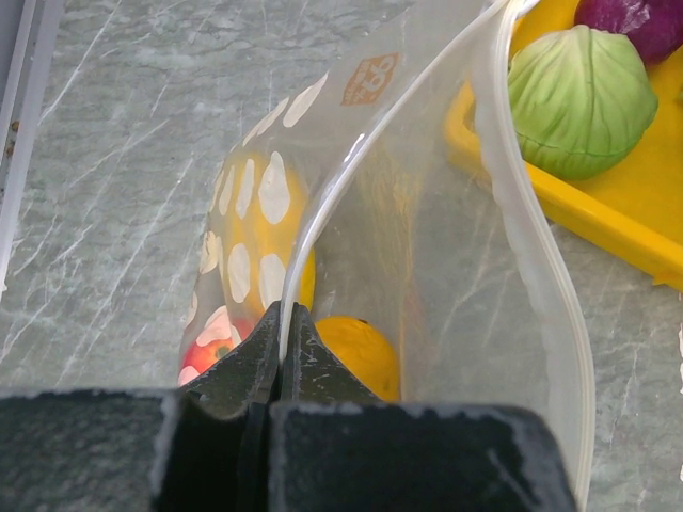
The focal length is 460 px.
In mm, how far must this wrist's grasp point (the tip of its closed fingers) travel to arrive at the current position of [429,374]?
213

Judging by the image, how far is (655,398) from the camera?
0.336 meters

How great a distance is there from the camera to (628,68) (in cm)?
28.8

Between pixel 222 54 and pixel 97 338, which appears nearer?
pixel 97 338

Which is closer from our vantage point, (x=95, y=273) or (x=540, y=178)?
(x=540, y=178)

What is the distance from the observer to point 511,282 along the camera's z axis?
1.118 feet

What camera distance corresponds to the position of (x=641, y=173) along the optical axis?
36.6cm

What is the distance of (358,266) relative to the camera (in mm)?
335

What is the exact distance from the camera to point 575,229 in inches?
13.56

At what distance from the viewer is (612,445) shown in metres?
0.329

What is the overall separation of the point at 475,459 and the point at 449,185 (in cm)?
33.6

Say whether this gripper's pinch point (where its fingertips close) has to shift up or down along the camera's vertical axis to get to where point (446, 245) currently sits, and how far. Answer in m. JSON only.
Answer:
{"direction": "up", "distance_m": 0.026}

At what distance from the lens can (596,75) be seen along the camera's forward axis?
0.285 metres

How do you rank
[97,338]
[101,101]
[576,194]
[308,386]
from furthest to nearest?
[101,101], [97,338], [576,194], [308,386]

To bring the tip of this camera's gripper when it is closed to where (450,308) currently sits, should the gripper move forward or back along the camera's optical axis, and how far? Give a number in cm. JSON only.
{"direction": "forward", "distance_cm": 19.1}

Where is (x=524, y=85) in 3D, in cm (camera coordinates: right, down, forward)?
(11.5, -10.8, 29.9)

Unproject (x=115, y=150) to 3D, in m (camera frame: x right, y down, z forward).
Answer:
(-0.180, -0.084, 0.354)

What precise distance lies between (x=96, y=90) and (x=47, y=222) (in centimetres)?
11.5

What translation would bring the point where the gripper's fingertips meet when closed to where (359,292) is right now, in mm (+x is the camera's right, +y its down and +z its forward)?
(29, 8, 188)

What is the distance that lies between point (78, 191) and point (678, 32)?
1.490ft

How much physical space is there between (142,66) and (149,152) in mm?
76

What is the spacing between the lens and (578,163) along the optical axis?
30.5 cm

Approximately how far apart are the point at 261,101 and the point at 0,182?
22.7cm

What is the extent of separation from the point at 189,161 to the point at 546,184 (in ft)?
0.841

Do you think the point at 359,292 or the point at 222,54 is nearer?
the point at 359,292

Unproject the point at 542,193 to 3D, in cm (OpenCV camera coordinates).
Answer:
(12.8, -4.0, 30.2)

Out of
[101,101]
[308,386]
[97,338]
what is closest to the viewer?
[308,386]
